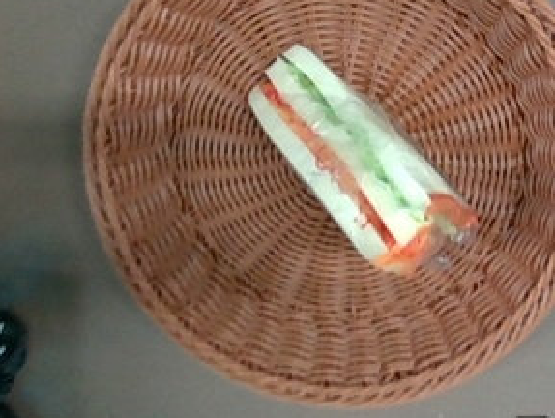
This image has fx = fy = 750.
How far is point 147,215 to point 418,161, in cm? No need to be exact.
18 centimetres

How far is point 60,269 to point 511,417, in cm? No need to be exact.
32 centimetres

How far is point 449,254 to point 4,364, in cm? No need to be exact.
30 centimetres

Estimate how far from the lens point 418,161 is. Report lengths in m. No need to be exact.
0.37 metres

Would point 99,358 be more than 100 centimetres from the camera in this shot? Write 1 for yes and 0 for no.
0

